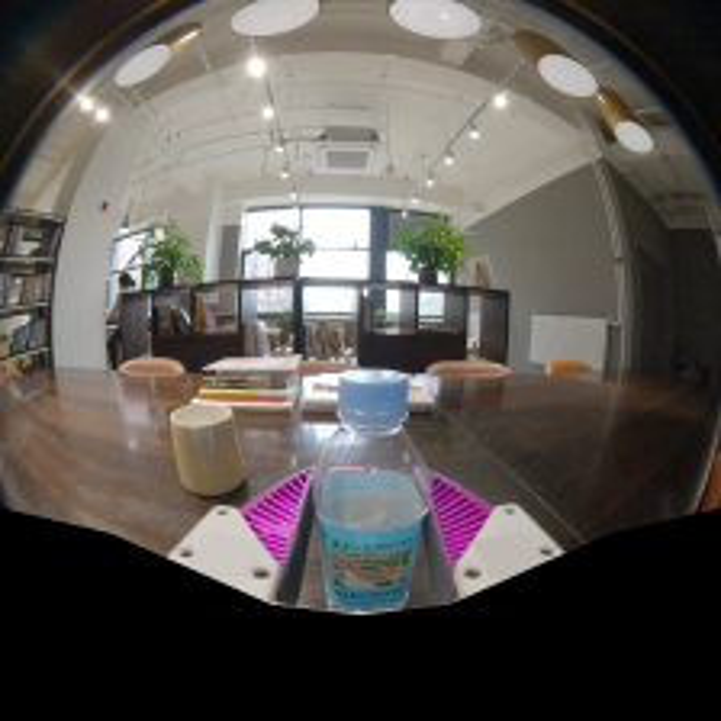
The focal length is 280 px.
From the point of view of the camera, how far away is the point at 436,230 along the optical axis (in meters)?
1.83

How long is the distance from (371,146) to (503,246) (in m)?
3.18

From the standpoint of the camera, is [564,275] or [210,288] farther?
[564,275]

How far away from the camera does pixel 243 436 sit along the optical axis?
0.44 meters

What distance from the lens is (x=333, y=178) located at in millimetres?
5364

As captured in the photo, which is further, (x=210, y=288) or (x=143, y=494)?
(x=210, y=288)

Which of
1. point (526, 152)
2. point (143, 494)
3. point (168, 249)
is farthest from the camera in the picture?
point (526, 152)

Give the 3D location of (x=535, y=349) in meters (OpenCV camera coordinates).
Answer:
(2.651, -0.160, 3.685)

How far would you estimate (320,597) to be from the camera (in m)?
0.15

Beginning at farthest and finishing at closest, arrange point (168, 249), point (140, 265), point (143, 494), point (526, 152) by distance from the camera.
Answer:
point (140, 265) > point (526, 152) > point (168, 249) > point (143, 494)

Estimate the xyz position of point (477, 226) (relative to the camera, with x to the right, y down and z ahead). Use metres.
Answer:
(2.640, -3.005, 5.474)

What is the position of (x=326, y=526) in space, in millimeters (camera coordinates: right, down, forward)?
(-16, 78, 115)

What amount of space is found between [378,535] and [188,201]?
23.484 feet

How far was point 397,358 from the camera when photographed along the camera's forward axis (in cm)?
184.1

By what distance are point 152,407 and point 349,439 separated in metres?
0.64

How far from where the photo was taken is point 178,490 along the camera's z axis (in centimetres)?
25.7

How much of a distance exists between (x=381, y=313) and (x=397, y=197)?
2770 mm

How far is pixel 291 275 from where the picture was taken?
6.006ft

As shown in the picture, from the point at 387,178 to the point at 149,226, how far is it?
19.175 ft

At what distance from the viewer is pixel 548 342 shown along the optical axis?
3.39 metres

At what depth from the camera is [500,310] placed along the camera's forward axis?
1972mm

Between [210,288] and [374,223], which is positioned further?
[374,223]

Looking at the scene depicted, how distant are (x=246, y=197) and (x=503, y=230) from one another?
557.0cm
